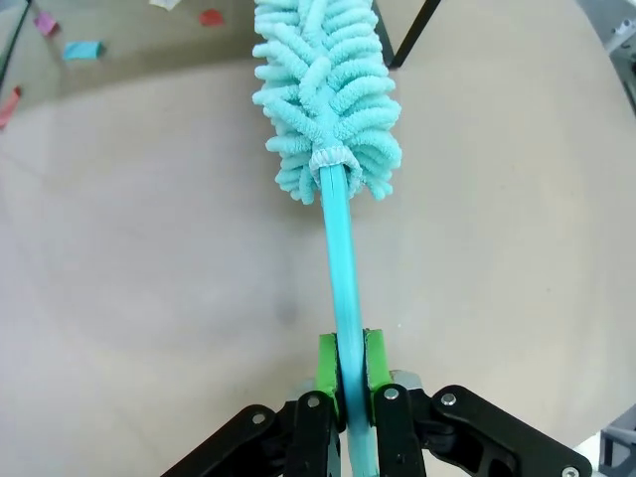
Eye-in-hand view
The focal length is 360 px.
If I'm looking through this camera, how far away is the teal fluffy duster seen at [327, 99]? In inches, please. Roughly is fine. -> 5 in
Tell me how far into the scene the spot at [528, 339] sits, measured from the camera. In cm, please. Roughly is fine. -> 28 cm
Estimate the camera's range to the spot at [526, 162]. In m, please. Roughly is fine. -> 0.30 m
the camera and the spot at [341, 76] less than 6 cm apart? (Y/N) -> N
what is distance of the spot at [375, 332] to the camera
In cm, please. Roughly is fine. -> 14 cm
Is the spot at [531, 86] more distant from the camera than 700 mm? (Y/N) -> N
